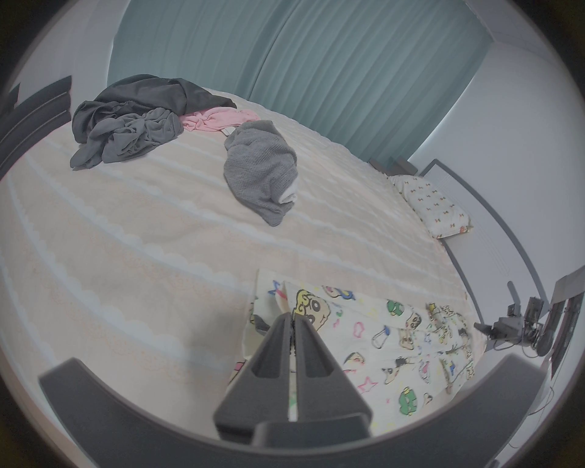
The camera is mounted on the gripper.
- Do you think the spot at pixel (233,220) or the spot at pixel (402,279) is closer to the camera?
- The spot at pixel (233,220) is in front.
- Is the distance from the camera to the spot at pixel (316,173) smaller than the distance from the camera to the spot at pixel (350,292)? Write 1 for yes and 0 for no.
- 0
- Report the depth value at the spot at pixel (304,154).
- 50.8 centimetres, roughly.
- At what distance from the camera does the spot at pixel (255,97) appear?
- Maybe 103.6 centimetres.
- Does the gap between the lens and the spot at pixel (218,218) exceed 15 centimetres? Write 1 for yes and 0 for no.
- 1
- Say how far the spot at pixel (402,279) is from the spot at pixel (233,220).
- 37.0 centimetres or so.
